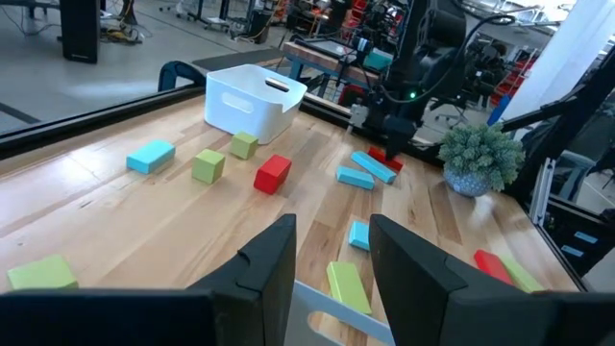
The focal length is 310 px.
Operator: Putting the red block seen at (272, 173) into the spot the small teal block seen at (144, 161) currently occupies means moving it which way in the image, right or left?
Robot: left
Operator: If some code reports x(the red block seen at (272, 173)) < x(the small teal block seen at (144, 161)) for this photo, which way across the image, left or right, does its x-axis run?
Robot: left
